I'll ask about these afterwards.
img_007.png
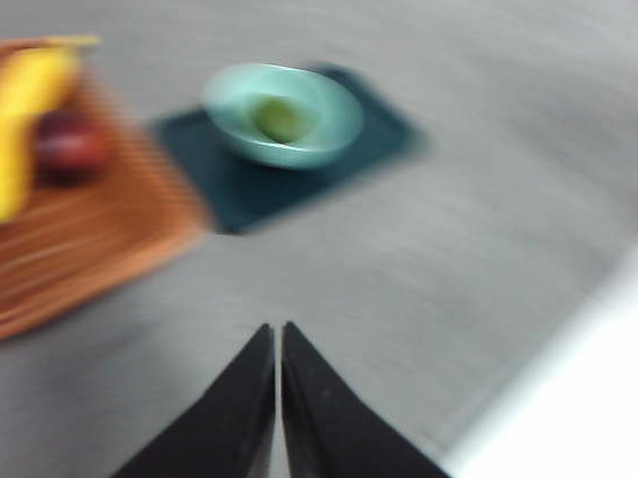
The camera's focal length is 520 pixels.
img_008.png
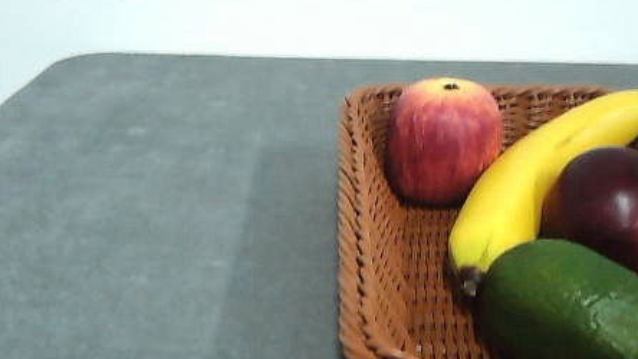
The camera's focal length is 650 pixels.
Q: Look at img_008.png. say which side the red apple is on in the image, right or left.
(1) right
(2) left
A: (1) right
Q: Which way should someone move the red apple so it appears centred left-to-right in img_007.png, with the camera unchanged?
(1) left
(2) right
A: (2) right
